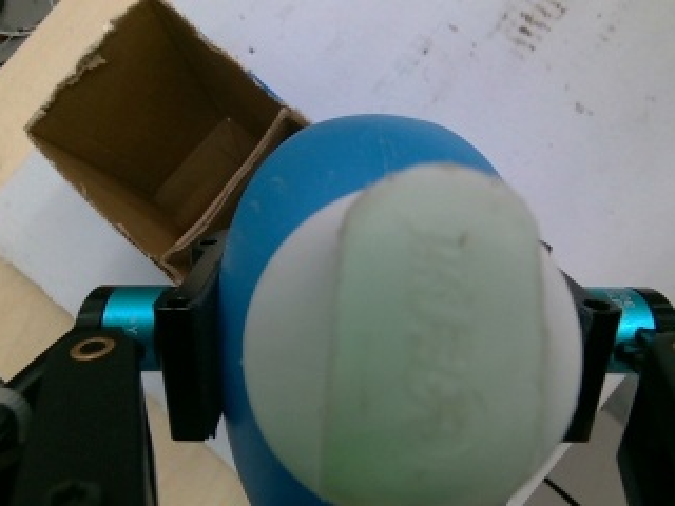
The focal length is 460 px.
Looking at the spot at pixel <648, 407> and the spot at pixel <534, 70>, the one further back is the spot at pixel <534, 70>.
The distance of the spot at pixel <648, 407> from the spot at pixel <631, 237> is about 36 centimeters.
Seen from the camera, the spot at pixel <631, 237> lies at a depth of 38 centimeters.
In the real scene, the spot at pixel <602, 47> and the spot at pixel <420, 70> are separated by 15 centimeters, point to point.
The actual distance between the spot at pixel <576, 70> and the spot at pixel <534, 70> is close to 4 centimeters.
Seen from the camera, the spot at pixel <576, 70> lies at a depth of 39 centimeters.
